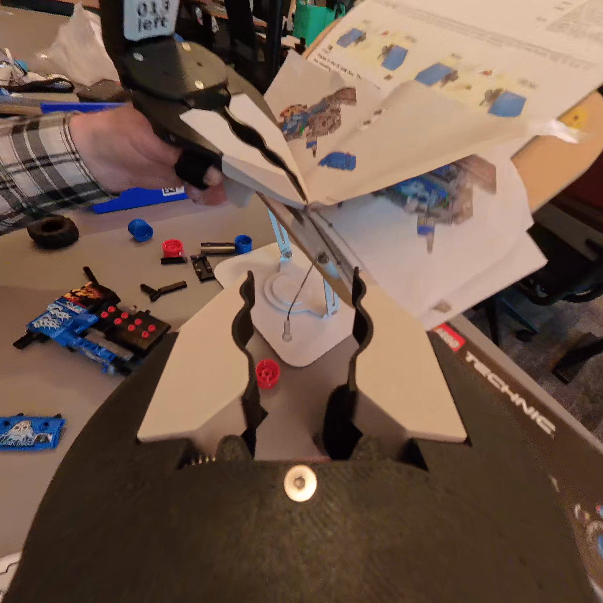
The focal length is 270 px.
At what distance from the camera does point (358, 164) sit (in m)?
0.204

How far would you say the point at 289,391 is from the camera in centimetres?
33.9

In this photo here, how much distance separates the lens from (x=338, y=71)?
304 millimetres

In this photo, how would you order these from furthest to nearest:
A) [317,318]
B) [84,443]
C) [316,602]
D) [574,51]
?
[317,318] → [574,51] → [84,443] → [316,602]

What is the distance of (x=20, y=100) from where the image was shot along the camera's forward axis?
22.34 inches

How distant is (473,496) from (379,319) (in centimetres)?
5.5

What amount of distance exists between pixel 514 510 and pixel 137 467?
0.241 feet

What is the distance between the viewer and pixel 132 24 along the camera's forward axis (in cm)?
17.3

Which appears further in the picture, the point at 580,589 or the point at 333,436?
the point at 333,436

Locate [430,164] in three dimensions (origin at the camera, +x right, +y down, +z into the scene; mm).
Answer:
(81, -86, 166)

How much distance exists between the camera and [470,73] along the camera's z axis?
9.08 inches

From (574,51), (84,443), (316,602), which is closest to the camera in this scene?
(316,602)

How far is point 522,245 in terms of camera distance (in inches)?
7.07

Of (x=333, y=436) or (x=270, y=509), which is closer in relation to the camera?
(x=270, y=509)

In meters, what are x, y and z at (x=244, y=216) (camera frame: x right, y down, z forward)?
(-0.115, -0.176, 0.553)

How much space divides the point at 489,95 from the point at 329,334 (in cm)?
30.8

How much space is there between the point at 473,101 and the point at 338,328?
11.66 inches

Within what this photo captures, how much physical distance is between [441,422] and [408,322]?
0.038m

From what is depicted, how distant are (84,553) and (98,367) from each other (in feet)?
1.116

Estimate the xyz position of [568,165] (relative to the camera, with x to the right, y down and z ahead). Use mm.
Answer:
(190, -97, 187)

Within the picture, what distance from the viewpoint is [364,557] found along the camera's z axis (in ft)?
0.136

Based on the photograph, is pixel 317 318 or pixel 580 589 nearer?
pixel 580 589

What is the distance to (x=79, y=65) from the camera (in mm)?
660
